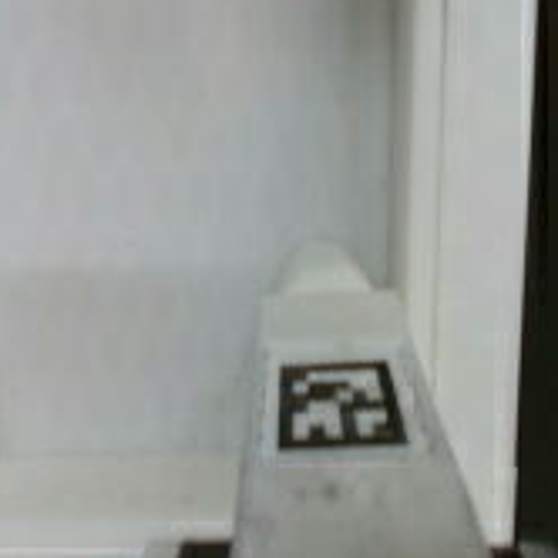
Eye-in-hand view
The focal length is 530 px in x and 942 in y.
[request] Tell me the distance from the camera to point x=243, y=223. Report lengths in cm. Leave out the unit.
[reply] 15.0
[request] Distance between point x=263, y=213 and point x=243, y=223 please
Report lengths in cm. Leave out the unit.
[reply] 0.6
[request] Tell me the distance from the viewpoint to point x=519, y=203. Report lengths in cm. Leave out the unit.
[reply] 12.2
